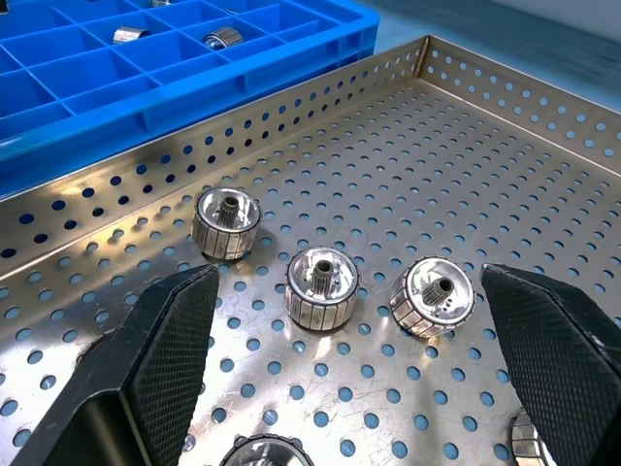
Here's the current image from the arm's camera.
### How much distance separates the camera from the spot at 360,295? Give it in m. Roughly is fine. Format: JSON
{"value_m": 0.21}

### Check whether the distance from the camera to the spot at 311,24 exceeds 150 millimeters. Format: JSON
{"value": true}

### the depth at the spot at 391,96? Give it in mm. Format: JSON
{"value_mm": 348}

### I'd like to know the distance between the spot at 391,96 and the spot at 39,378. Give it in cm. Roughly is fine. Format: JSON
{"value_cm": 33}

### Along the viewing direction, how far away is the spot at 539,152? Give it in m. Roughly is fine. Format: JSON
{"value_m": 0.30}

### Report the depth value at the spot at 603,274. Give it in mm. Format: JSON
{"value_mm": 224}

